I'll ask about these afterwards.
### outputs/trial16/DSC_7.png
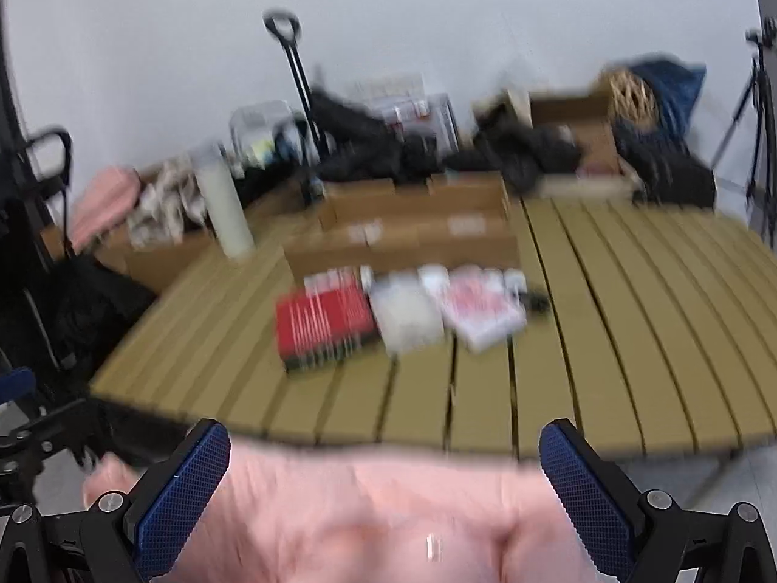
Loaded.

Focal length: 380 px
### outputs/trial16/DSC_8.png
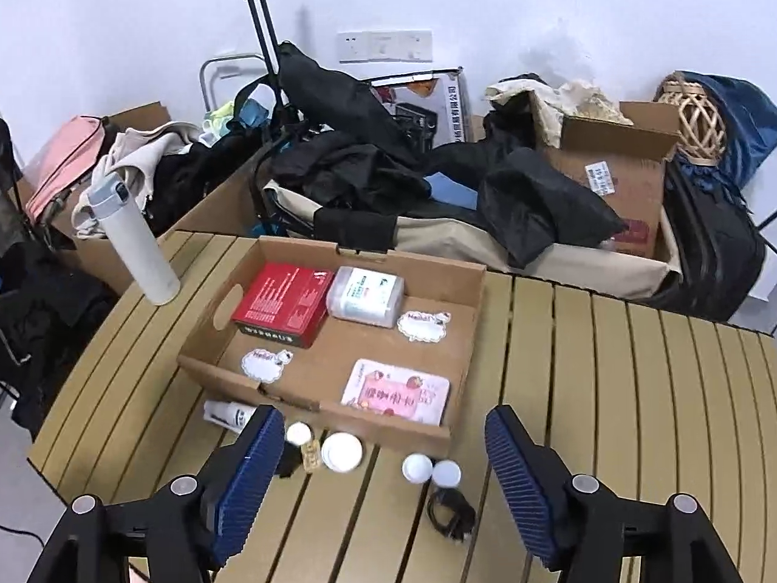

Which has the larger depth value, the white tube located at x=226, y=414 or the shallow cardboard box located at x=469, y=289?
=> Of the white tube located at x=226, y=414 and the shallow cardboard box located at x=469, y=289, the one farther from the camera is the shallow cardboard box.
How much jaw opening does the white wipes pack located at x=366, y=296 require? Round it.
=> Edge to edge, the white wipes pack located at x=366, y=296 spans 3 inches.
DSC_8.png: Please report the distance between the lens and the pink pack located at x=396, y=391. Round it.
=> Seen from the camera, the pink pack located at x=396, y=391 lies at a depth of 15 inches.
